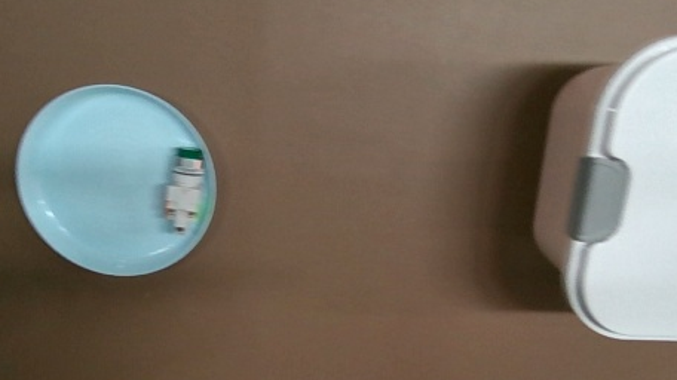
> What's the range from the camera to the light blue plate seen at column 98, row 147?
55.0 cm
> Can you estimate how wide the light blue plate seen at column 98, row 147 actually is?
18.9 cm
